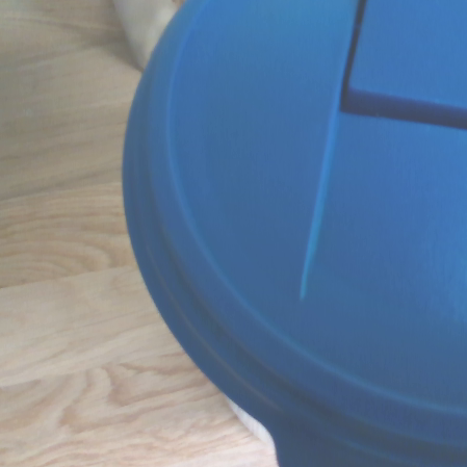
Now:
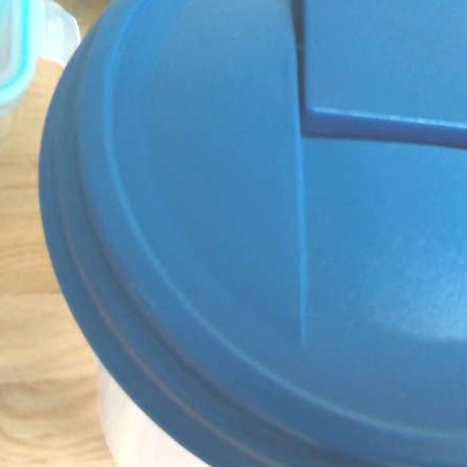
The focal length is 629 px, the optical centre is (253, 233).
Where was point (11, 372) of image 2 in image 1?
out of view
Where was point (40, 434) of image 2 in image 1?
out of view
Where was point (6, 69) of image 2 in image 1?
out of view
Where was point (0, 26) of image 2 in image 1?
out of view
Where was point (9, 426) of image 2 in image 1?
out of view
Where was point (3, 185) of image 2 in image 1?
out of view
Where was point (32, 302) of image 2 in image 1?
out of view
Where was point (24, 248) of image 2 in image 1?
out of view
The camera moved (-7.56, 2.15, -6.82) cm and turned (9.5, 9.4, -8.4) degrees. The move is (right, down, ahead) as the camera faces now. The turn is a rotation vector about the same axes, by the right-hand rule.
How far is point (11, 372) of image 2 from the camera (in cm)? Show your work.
In image 1: out of view, so can't triangulate
Depth ≈ 33.6 cm
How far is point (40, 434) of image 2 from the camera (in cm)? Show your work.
In image 1: out of view, so can't triangulate
Depth ≈ 32.5 cm
